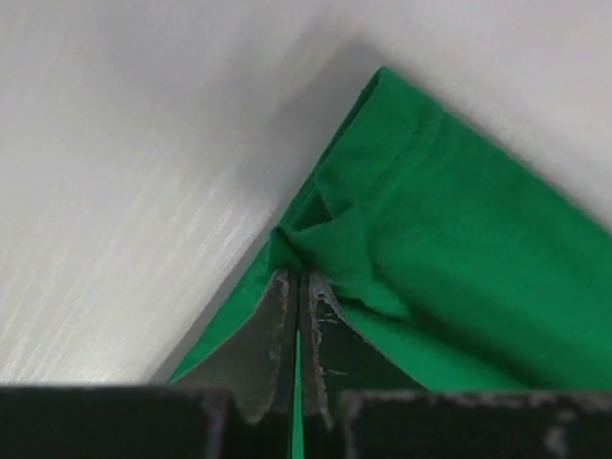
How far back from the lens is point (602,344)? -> 18.2 cm.
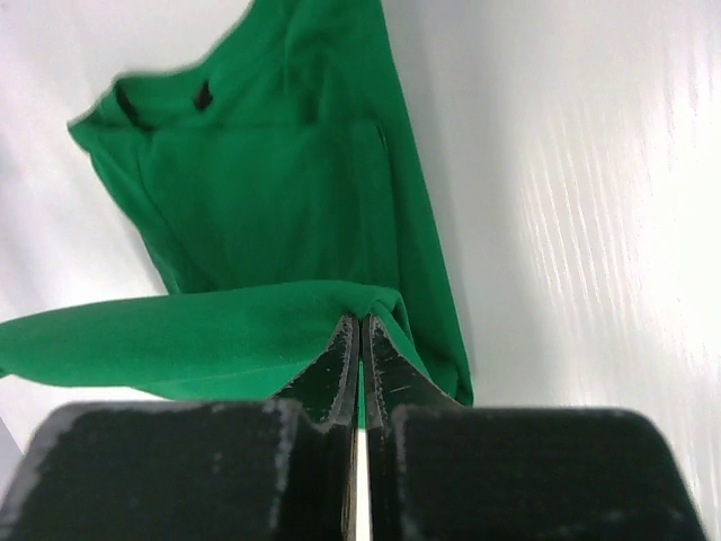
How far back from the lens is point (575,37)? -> 19.6 cm.
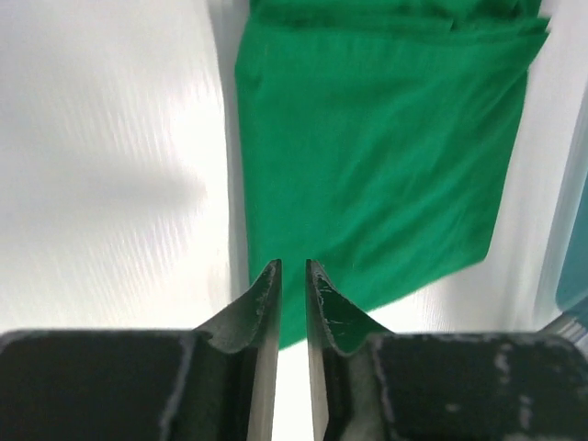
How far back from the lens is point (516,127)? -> 28.0 cm.
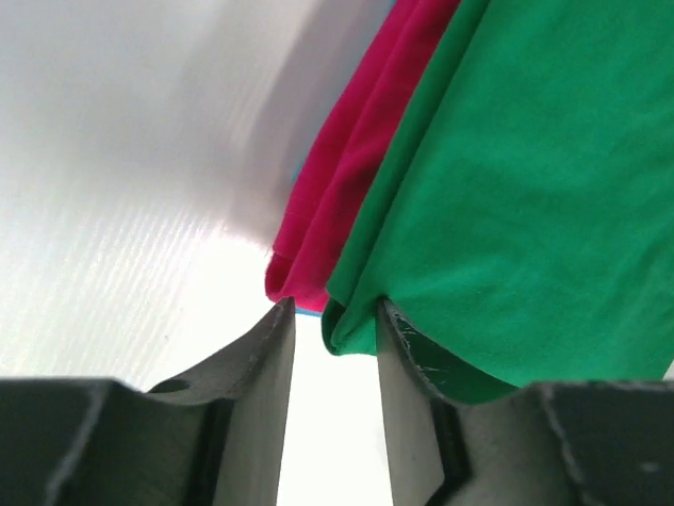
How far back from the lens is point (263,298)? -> 20.1 cm.
